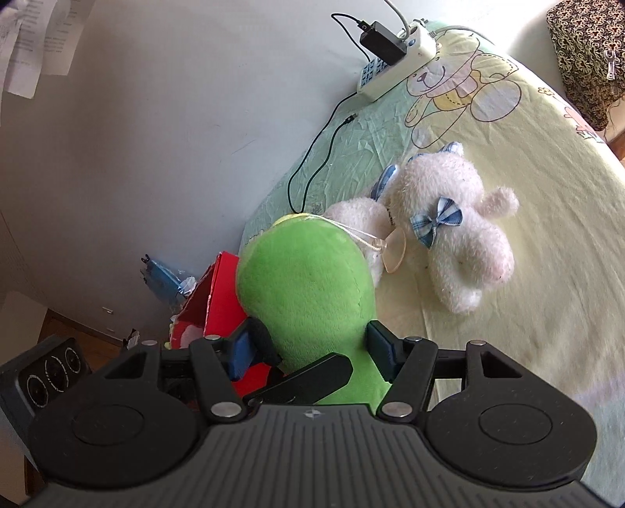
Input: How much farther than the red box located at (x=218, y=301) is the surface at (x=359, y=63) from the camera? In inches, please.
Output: About 5.9 inches
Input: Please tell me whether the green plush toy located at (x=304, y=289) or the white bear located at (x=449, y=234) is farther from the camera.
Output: The white bear
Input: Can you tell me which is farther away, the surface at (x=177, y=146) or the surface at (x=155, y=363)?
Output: The surface at (x=177, y=146)
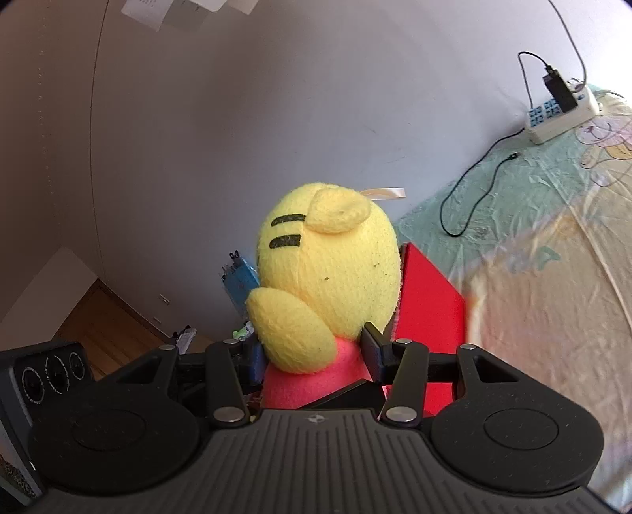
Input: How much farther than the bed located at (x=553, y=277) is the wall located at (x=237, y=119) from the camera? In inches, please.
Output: About 18.5 inches
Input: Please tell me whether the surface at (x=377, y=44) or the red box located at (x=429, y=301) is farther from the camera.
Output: The surface at (x=377, y=44)
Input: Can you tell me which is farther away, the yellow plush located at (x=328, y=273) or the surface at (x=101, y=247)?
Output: The surface at (x=101, y=247)
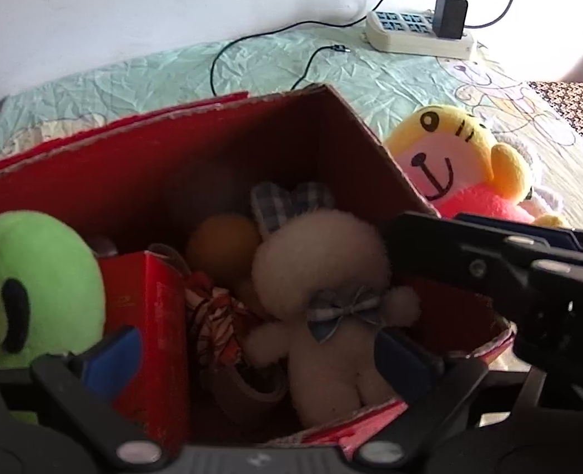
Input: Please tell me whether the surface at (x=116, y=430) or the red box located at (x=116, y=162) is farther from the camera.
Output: The red box located at (x=116, y=162)
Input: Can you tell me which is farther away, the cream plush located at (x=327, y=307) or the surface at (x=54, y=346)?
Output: The cream plush located at (x=327, y=307)
